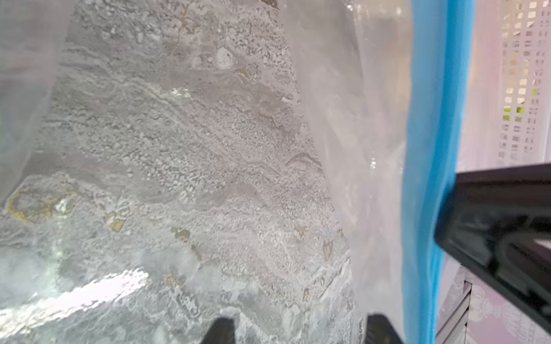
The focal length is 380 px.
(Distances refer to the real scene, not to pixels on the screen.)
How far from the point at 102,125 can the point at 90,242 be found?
0.043 metres

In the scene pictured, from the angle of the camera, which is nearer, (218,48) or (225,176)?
(218,48)

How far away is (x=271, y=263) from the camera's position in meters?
0.246

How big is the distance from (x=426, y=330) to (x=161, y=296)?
0.405ft

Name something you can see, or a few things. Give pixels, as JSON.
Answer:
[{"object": "blue strip", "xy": [438, 22]}]

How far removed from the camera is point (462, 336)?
706 millimetres

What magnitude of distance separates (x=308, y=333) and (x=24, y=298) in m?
0.199

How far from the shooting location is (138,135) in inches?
6.40

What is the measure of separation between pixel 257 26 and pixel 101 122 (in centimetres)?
9.4

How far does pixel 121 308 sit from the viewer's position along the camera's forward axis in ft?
0.572

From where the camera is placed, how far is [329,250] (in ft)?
0.976

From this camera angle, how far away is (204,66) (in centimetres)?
17.9

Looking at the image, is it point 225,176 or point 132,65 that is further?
point 225,176

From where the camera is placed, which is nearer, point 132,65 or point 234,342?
point 234,342

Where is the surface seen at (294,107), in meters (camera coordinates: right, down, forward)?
(0.013, -0.039, 0.235)

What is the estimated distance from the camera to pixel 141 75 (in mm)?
157

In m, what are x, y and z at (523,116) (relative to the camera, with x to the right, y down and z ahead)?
(0.291, -0.061, 0.420)

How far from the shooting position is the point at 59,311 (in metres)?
0.155
